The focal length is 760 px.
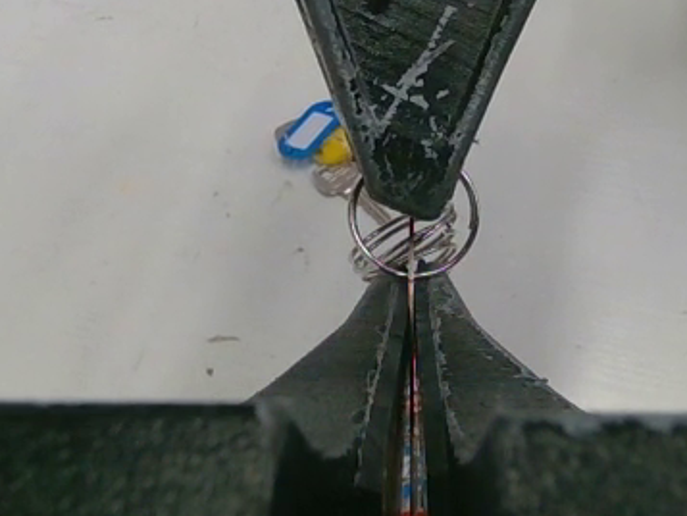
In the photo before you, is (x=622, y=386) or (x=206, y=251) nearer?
(x=622, y=386)

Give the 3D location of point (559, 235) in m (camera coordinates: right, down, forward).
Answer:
(0.104, -0.011, 0.356)

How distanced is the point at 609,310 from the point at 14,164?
1.122ft

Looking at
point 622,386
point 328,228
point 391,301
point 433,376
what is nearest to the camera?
point 433,376

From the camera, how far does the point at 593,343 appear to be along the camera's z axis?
1.072 ft

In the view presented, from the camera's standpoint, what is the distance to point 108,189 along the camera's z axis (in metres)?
0.430

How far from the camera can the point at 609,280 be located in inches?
13.37

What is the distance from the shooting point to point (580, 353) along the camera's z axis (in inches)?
12.84

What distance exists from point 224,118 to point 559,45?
0.650 ft

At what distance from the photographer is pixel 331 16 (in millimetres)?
121

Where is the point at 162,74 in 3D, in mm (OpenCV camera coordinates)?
(-111, -114, 469)

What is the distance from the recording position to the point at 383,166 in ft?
0.409

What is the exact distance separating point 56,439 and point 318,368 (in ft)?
0.195

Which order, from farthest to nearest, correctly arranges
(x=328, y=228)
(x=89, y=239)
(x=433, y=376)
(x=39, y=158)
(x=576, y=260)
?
(x=39, y=158), (x=89, y=239), (x=328, y=228), (x=576, y=260), (x=433, y=376)

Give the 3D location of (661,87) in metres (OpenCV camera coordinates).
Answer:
(0.172, -0.092, 0.387)

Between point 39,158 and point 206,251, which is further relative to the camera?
point 39,158

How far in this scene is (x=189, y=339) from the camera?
14.62 inches

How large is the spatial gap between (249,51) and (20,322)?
7.92 inches

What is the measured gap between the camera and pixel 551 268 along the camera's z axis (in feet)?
1.145

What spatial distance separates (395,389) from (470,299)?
10.54 inches

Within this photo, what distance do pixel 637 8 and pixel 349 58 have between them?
362mm

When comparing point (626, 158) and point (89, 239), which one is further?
point (89, 239)

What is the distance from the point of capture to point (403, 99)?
0.123m
